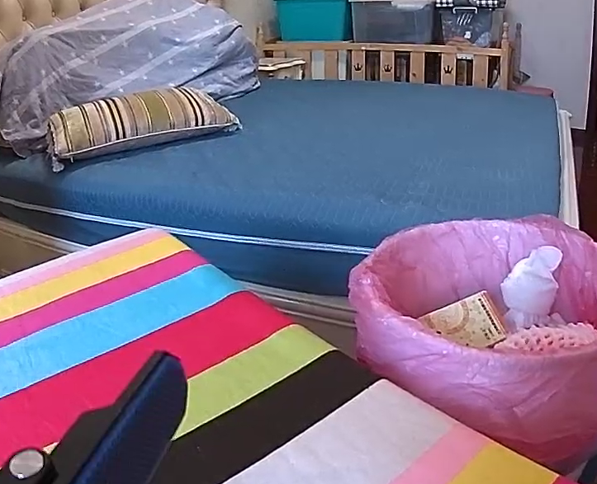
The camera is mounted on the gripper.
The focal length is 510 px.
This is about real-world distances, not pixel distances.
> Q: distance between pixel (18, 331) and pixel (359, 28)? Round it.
Best guess: 328 centimeters.
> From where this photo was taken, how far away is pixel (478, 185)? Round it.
99 centimeters from the camera.
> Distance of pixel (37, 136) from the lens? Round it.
Depth: 145 centimeters.
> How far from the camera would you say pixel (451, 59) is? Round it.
299 centimeters, roughly.
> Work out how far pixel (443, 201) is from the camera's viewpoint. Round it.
Maybe 91 centimeters.
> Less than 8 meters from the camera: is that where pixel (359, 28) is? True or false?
true
